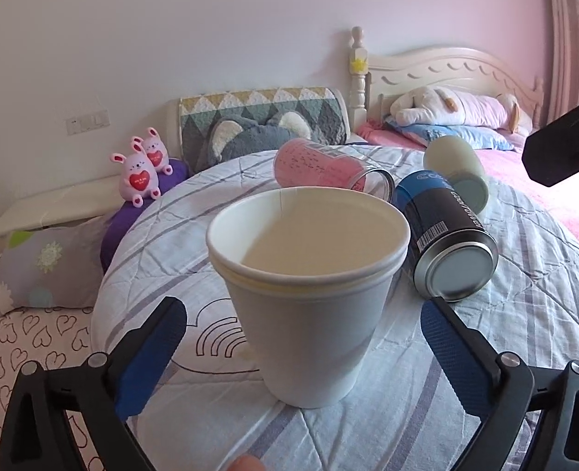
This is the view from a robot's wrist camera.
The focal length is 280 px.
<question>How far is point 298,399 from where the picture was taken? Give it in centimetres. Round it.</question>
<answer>12 cm</answer>
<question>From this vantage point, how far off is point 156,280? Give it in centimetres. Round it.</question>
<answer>21 cm</answer>
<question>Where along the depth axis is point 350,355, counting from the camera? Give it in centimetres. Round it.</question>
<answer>10 cm</answer>
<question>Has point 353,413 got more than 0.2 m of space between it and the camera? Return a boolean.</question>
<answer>false</answer>
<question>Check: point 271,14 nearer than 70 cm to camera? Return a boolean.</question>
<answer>false</answer>
